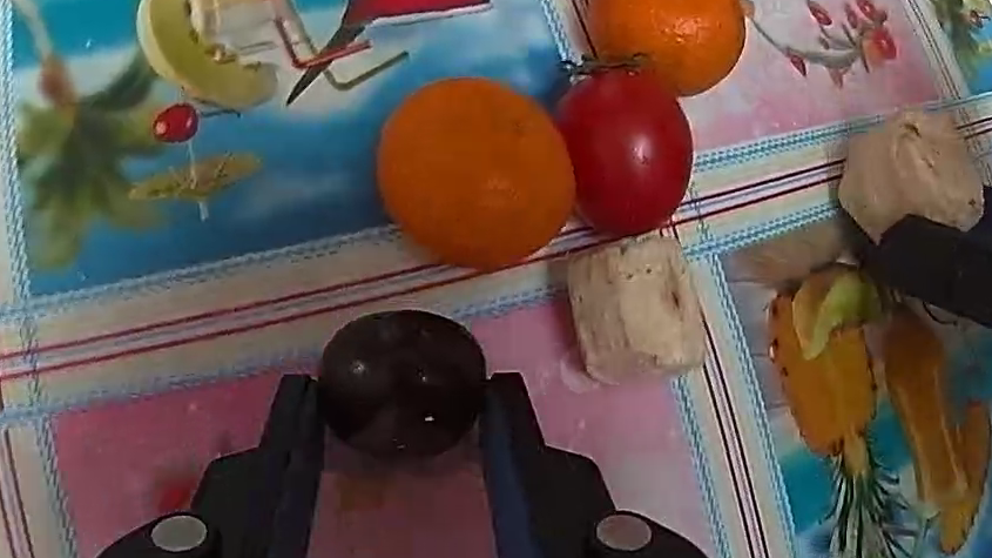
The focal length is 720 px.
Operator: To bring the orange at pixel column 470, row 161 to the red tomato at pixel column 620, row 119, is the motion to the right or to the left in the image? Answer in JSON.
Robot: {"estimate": "right"}
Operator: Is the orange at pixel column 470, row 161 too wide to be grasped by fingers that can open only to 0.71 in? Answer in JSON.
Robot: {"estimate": true}
